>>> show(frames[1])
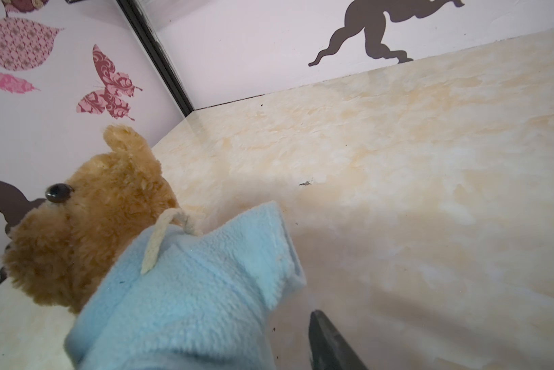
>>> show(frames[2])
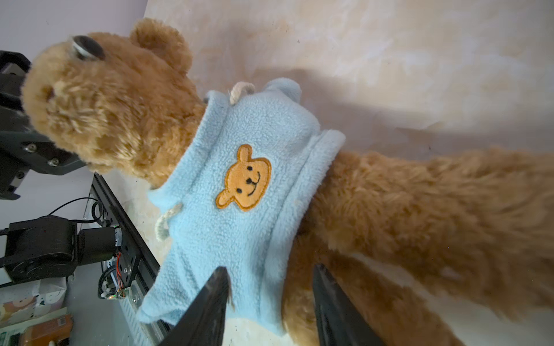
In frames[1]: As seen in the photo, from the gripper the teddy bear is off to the left.
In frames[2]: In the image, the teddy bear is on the right.
